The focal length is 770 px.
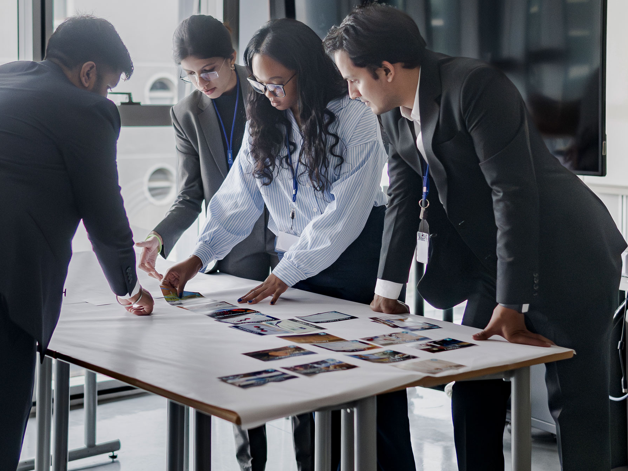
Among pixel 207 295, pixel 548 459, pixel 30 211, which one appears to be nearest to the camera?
pixel 30 211

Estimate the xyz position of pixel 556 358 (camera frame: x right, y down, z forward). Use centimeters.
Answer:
(50, 26, 165)

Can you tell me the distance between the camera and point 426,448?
3.12 meters

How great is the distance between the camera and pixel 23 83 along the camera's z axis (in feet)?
5.14

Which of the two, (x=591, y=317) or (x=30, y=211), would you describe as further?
(x=591, y=317)

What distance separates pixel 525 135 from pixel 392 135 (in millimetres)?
378

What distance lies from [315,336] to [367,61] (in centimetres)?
64

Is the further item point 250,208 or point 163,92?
point 163,92

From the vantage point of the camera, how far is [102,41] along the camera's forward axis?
1.67m

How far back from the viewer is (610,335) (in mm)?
1916

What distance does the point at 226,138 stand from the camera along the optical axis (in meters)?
2.52

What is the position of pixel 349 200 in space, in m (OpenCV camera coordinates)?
(0.09, -0.09, 2.05)

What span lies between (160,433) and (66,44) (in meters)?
2.05

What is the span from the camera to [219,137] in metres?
2.52

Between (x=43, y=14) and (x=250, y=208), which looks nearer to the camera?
(x=250, y=208)

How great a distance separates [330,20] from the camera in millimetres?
3636

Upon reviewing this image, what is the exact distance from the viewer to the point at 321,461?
66.7 inches

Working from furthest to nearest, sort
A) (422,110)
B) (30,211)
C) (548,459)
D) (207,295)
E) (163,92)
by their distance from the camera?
(163,92) > (548,459) > (207,295) > (422,110) > (30,211)

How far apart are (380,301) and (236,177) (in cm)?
63

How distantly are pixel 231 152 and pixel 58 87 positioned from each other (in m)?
1.00

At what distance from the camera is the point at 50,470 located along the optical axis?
8.12 ft

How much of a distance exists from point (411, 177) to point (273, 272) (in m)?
0.46

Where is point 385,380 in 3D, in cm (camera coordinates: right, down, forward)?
(13, 27, 143)
